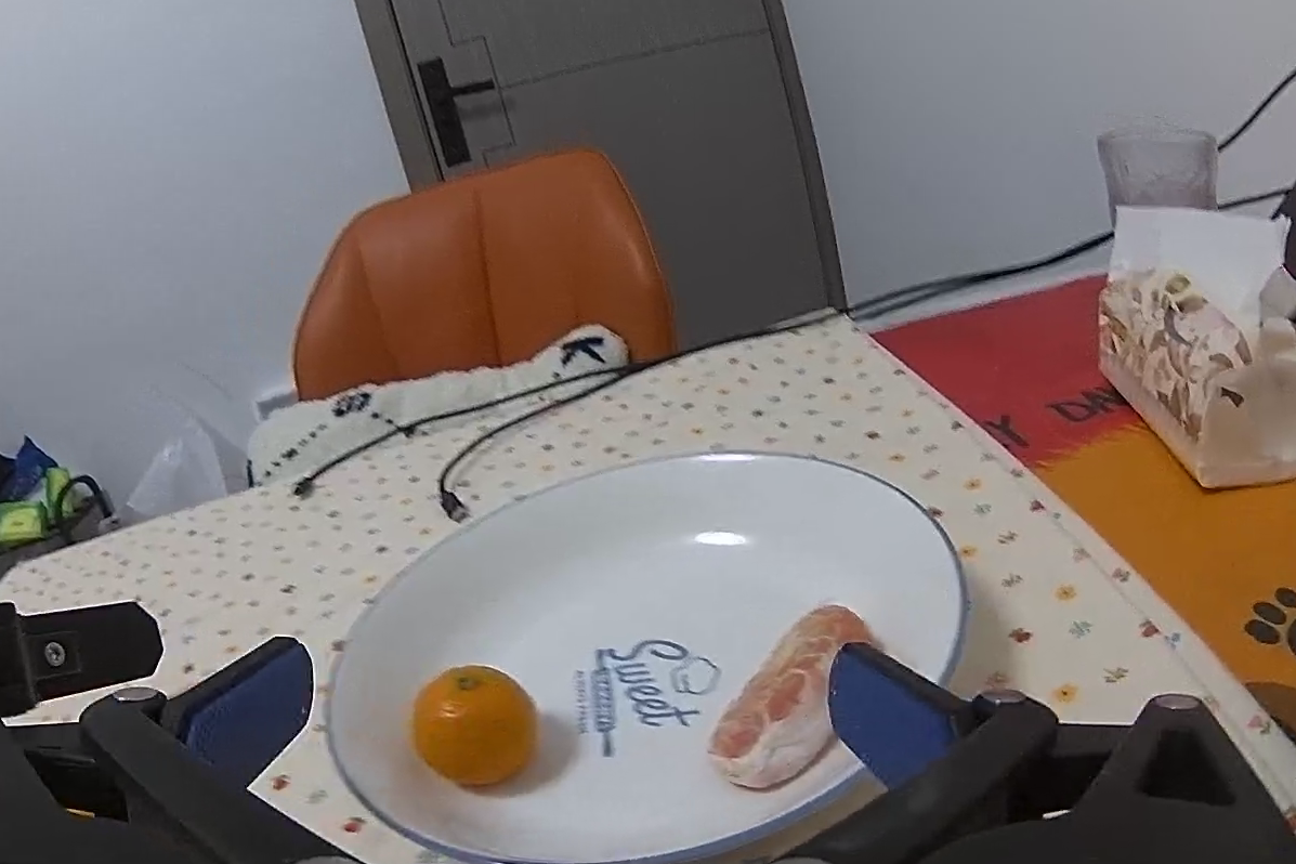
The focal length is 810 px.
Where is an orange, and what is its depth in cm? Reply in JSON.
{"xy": [474, 717], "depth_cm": 22.7}
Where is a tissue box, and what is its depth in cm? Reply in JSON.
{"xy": [1244, 414], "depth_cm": 24.1}
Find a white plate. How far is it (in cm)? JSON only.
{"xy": [649, 585], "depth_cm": 31.3}
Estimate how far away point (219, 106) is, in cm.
152.6
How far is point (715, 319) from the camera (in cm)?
179.3
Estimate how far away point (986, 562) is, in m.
0.270
